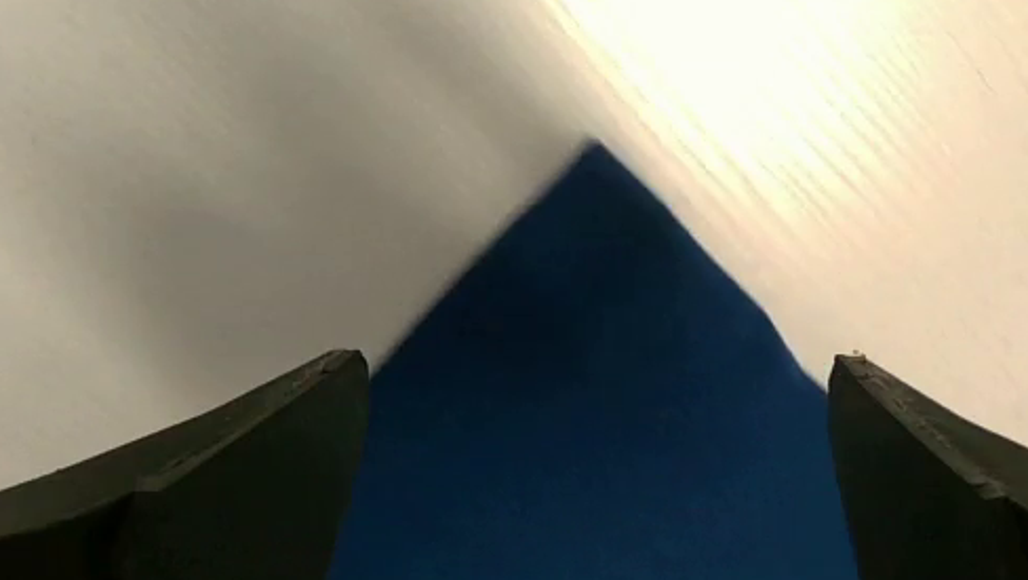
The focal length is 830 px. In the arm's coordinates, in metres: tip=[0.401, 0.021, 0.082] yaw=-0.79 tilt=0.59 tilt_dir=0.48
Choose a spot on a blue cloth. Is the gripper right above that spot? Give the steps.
Blue cloth: at (592, 578)
Spot straight below the gripper: (552, 263)
Error right in the image: about 0.010 m
Error up in the image: about -0.101 m
Image right, in the arm's axes = (cos(yaw), sin(yaw)) = (cos(-0.79), sin(-0.79)) = (0.704, -0.710)
Image up, in the arm's axes = (-sin(yaw), cos(yaw)) = (0.710, 0.704)
Move = error right * image right + error up * image up = 0.010 * (0.704, -0.710) + (-0.101) * (0.710, 0.704) = (-0.065, -0.078) m
Goal = tip + move = (0.401, 0.021) + (-0.065, -0.078) = (0.336, -0.057) m
Distance to move = sqrt((-0.065)^2 + (-0.078)^2) = 0.102 m
Lined up (within 0.02 m)? 0.102 >= 0.02, so no
